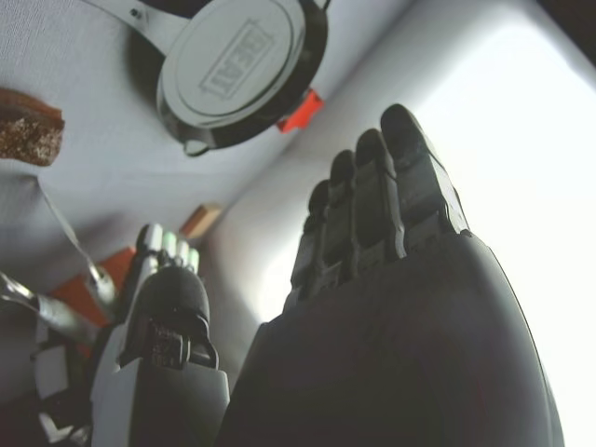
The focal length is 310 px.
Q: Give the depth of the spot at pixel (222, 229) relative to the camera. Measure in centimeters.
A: ~51.6cm
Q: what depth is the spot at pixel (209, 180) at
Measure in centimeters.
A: ~37.6cm
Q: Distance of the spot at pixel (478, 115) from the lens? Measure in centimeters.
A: ~38.4cm
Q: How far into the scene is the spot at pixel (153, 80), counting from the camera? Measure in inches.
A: ~8.3in
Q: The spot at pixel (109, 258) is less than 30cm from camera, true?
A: No
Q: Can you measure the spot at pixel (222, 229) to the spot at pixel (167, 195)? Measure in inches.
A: ~6.9in
